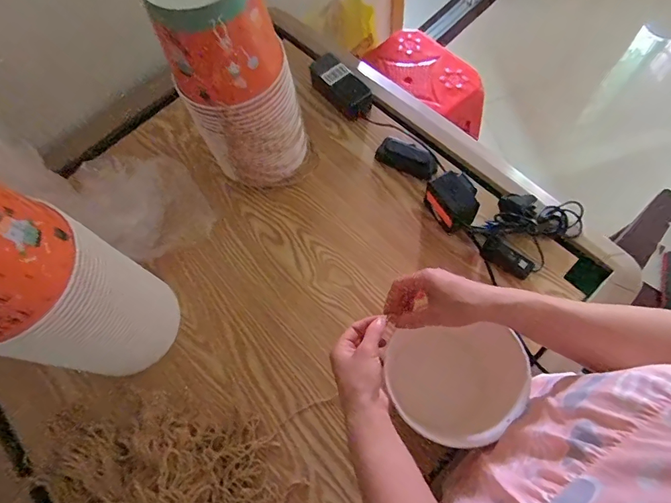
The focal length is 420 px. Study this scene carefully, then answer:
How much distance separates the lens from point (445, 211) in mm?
654

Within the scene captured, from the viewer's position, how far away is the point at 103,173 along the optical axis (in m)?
0.707

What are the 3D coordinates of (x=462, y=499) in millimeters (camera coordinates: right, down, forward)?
(121, 237, 400)

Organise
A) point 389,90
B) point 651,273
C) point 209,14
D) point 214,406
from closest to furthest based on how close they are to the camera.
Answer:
point 209,14 < point 214,406 < point 389,90 < point 651,273

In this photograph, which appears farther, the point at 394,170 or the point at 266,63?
the point at 394,170

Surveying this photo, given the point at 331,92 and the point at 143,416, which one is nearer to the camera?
the point at 143,416

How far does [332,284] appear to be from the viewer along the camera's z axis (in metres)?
0.668

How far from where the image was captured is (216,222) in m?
0.709

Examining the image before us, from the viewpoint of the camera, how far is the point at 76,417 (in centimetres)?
60.7

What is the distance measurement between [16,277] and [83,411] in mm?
327

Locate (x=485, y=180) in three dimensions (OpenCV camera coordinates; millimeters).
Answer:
(266, -127, 744)

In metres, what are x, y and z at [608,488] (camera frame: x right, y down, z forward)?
(0.175, 0.152, 0.269)

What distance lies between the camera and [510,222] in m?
0.649

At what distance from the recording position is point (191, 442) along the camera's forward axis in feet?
1.852

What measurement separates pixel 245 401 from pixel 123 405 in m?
0.177

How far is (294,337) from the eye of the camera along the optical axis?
25.24 inches

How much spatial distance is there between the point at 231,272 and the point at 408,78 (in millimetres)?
701

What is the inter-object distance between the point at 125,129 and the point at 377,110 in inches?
18.59

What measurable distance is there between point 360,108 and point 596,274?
48.2 centimetres

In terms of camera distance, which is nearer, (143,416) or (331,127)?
(143,416)

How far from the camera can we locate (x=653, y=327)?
40.6 centimetres

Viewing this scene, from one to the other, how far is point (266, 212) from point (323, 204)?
0.328 ft

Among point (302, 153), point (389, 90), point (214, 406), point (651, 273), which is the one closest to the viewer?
point (214, 406)
